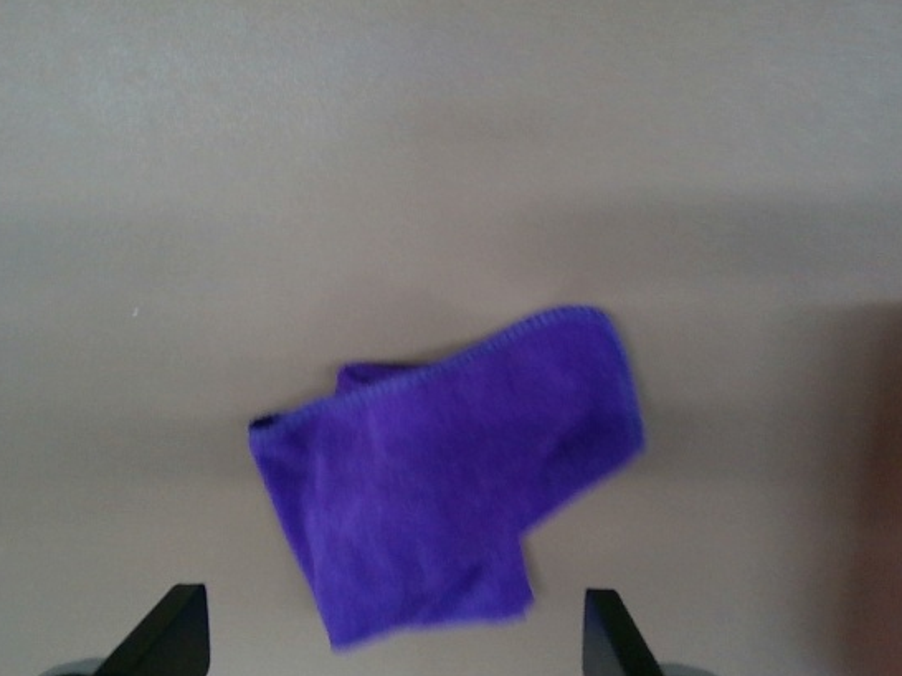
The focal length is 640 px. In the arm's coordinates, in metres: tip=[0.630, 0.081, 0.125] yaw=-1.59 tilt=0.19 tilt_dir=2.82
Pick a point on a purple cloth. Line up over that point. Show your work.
Purple cloth: pixel (410, 481)
Going straight down, the gripper lands at: (429, 445)
Gap right in the picture ≈ -0.008 m
Gap up in the picture ≈ -0.015 m
Picture right, in the arm's axes = (cos(yaw), sin(yaw)) = (cos(-1.59), sin(-1.59)) = (-0.019, -1.000)
Picture up, in the arm's axes = (-sin(yaw), cos(yaw)) = (1.000, -0.019)
Move = gap right * picture right + gap up * picture up = -0.008 * (-0.019, -1.000) + (-0.015) * (1.000, -0.019) = (-0.015, 0.008) m
Target = tip + move = (0.630, 0.081) + (-0.015, 0.008) = (0.615, 0.089) m
Length of the move = sqrt((-0.015)^2 + 0.008^2) = 0.017 m
Lined up to begin with (within 0.02 m)? 0.017 < 0.02, so yes
